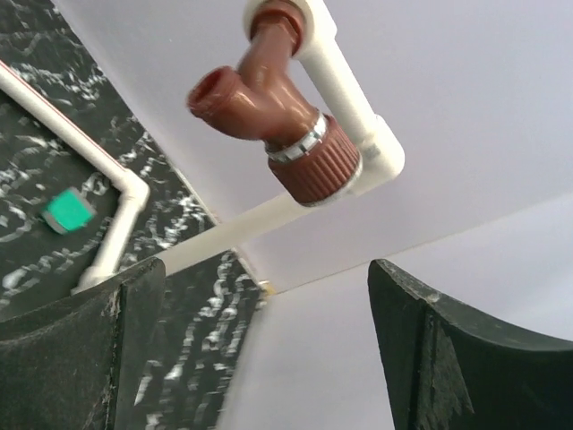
Query: quick q: the brown faucet at column 286, row 109 farther from cam than point column 527, row 273? Write 1 for yes and 0 for no.
Result: 0
Query: am i right that point column 357, row 315 is further from camera than point column 304, row 39
Write 1 for yes and 0 for no.
Result: 1
Query: Could you figure out which of point column 423, row 344 and point column 325, row 383 is farther away?
Result: point column 325, row 383
